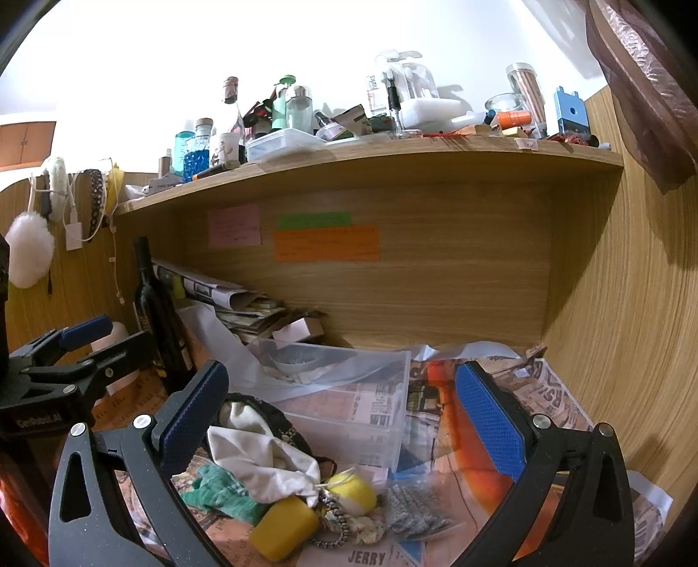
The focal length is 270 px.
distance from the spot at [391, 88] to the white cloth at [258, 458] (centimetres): 51
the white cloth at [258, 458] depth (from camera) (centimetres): 21
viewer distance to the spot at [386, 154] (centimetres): 22
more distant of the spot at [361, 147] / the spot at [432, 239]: spot at [432, 239]
